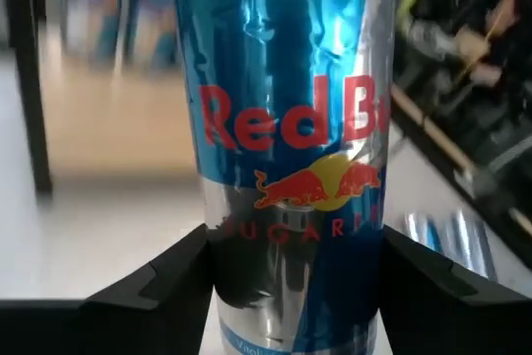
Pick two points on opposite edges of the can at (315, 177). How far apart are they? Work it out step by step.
Real span: about 4.4 cm
Endpoints: (200, 177), (384, 177)
Span in the image = 384 - 200 = 184 px
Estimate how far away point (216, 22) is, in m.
0.06
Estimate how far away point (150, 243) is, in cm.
28.8
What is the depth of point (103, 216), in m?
0.29
